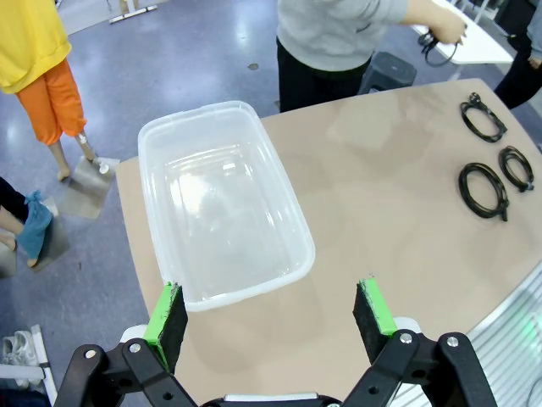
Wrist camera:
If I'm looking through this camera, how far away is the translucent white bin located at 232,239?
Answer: Around 53 cm.
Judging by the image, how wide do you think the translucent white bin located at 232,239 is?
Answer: The translucent white bin located at 232,239: about 21 cm.
